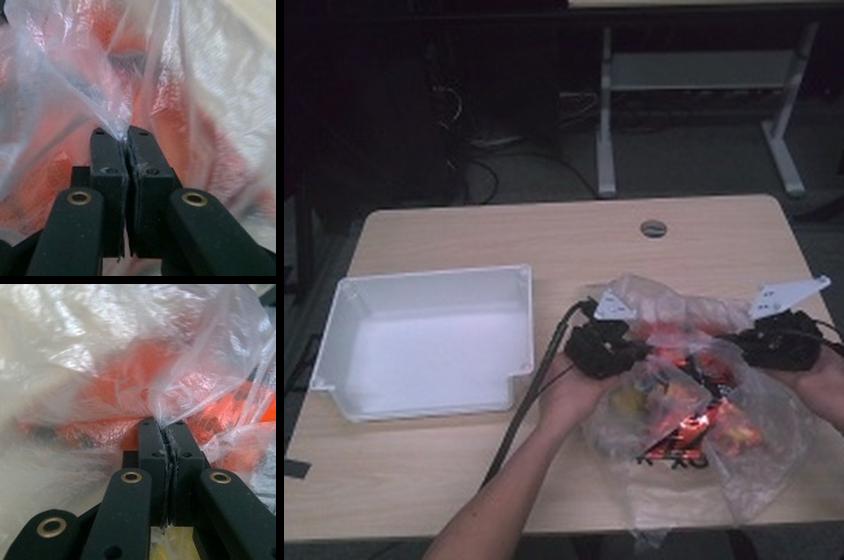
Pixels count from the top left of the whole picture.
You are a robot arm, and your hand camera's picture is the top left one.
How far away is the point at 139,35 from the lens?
18.9 cm

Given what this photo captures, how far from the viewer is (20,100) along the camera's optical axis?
0.147m

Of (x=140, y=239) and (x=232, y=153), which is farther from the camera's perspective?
(x=232, y=153)

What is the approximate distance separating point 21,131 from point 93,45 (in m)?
0.068

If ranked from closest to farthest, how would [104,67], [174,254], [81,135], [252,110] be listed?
[174,254], [81,135], [104,67], [252,110]

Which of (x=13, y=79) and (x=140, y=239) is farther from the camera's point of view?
(x=13, y=79)

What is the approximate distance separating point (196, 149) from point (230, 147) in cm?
2.0

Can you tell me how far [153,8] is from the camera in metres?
0.192

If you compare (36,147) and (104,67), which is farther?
(104,67)

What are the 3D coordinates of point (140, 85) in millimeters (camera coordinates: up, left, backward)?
(32, -1, -183)

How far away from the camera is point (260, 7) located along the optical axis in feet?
0.884

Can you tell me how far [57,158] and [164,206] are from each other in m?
0.068

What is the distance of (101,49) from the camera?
174mm

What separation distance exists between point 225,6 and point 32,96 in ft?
0.634

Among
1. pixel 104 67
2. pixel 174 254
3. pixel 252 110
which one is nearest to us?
pixel 174 254

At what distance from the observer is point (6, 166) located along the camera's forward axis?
13.0cm

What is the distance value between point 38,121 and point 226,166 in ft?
0.353

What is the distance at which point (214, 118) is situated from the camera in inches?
7.61

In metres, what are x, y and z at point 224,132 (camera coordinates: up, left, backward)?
(0.004, -0.050, -0.190)

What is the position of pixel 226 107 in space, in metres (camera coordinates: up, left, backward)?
(0.019, -0.055, -0.201)

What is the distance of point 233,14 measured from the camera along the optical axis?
25.8 cm

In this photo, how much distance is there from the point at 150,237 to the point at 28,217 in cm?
6.5

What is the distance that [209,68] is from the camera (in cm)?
21.3
